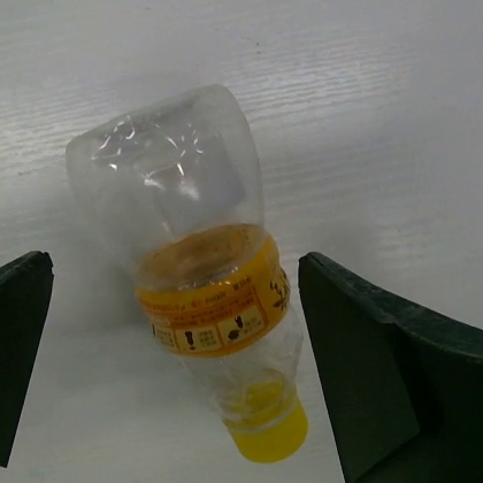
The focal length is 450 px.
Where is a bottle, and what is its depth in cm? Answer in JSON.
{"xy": [219, 275], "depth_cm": 15.1}
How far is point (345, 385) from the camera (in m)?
0.109
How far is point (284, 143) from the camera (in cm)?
20.1
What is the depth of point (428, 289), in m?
0.214
